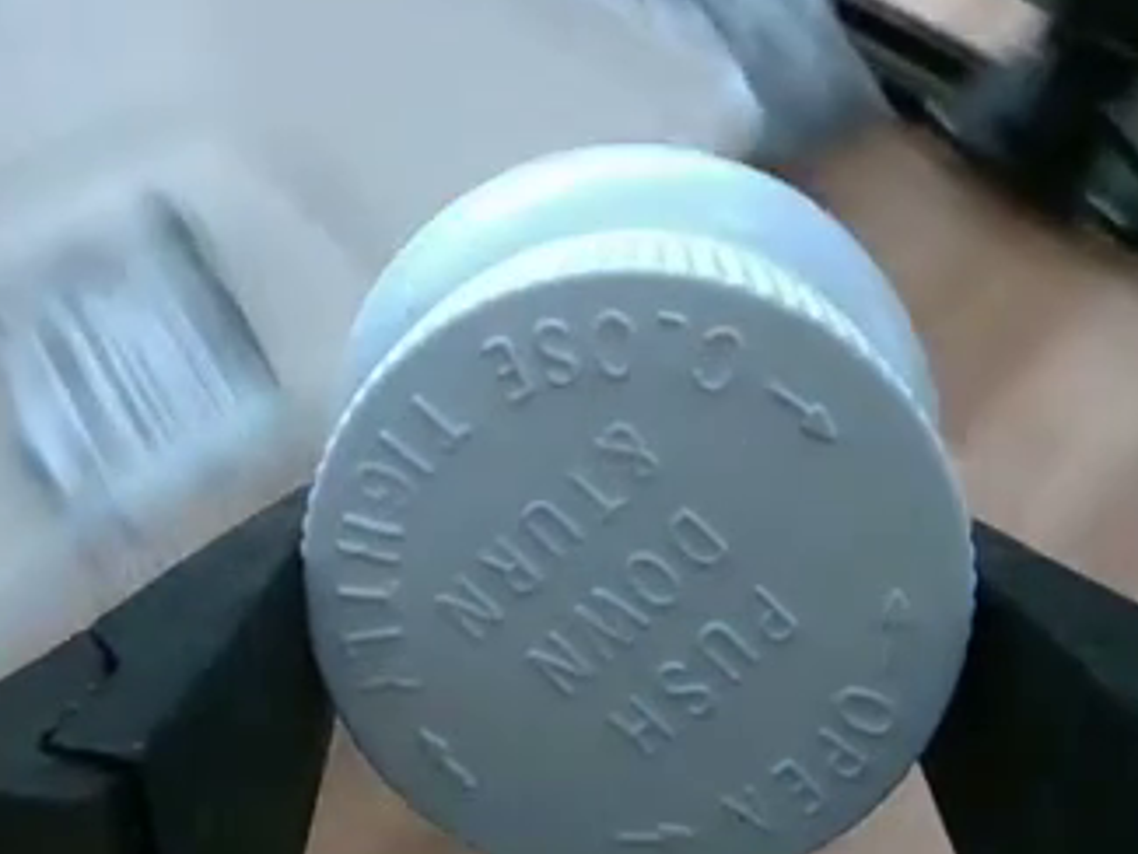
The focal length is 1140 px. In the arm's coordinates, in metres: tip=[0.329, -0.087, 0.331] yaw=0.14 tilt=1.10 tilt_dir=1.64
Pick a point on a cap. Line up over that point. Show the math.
Cap: at (646, 558)
Going straight down, the gripper lands at: (629, 554)
Gap right in the image ≈ -0.004 m
Gap up in the image ≈ -0.015 m
Image right, in the arm's axes = (cos(yaw), sin(yaw)) = (cos(0.14), sin(0.14)) = (0.990, 0.140)
Image up, in the arm's axes = (-sin(yaw), cos(yaw)) = (-0.140, 0.990)
Move = gap right × image right + gap up × image up = -0.004 × (0.990, 0.140) + (-0.015) × (-0.140, 0.990) = (-0.002, -0.015) m
Goal = tip + move = (0.329, -0.087) + (-0.002, -0.015) = (0.327, -0.102) m
Length of the move = √((-0.002)² + (-0.015)²) = 0.015 m
Lined up already (within 0.02 m)? 0.015 < 0.02, so yes
